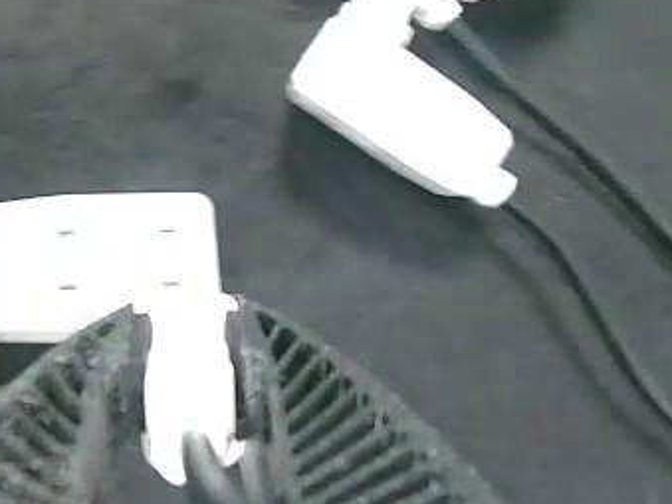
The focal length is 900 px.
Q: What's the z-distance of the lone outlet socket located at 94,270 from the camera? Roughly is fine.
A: about 18 centimetres
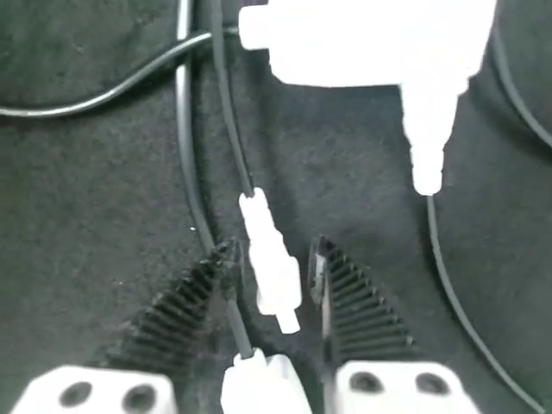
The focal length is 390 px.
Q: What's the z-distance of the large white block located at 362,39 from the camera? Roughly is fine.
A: about 10 centimetres
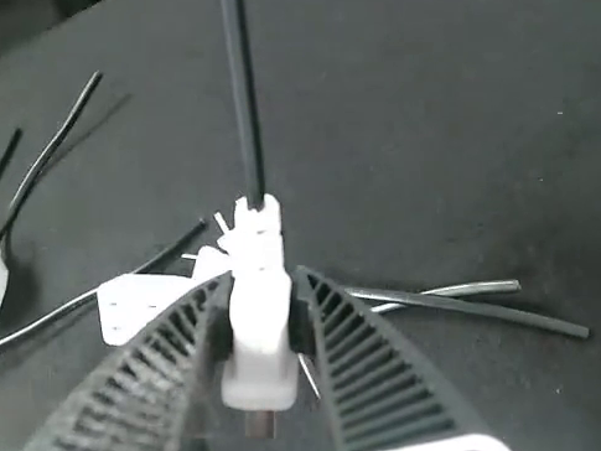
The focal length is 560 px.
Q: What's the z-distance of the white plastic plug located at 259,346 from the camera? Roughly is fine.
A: about 12 centimetres
